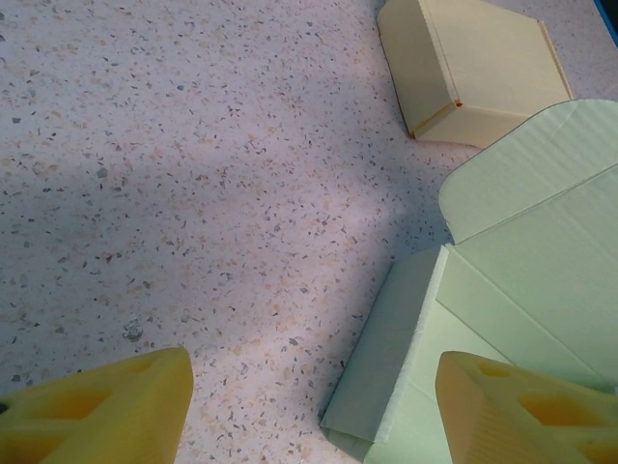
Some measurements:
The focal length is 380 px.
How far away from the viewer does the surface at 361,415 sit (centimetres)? 15.9 centimetres
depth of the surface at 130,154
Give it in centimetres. 17.6 centimetres
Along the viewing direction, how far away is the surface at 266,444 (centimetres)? 16.5 centimetres
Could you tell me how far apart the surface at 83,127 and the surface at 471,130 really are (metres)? 0.239 metres
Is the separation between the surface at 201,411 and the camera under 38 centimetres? yes
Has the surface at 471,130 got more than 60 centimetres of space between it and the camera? no
